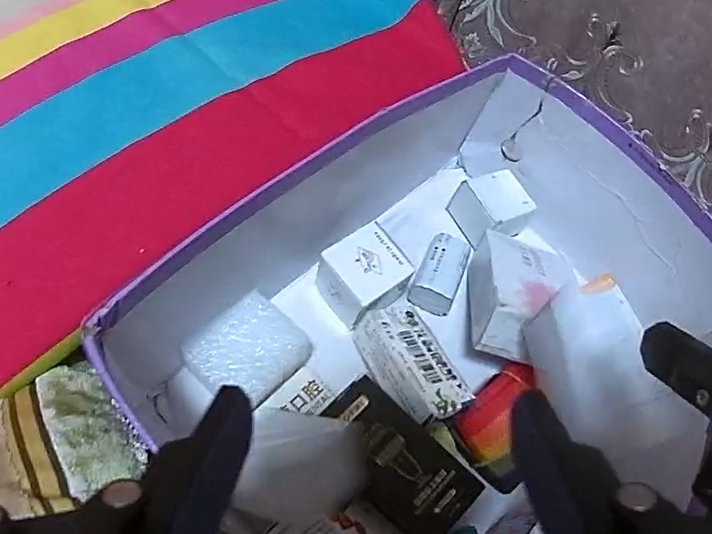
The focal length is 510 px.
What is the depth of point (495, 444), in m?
0.259
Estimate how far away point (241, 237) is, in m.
0.230
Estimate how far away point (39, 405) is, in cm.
15.6
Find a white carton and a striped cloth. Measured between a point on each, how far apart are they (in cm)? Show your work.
White carton: at (363, 271), depth ≈ 29.9 cm
Striped cloth: at (66, 14), depth ≈ 26.6 cm
Offset in the image plane ≈ 27.0 cm
Depth offset = 29.9 - 26.6 = 3.3 cm
Straight-line distance = sqrt(offset in the image plane^2 + depth offset^2) = sqrt(27.0^2 + 3.3^2) = 27.2 cm
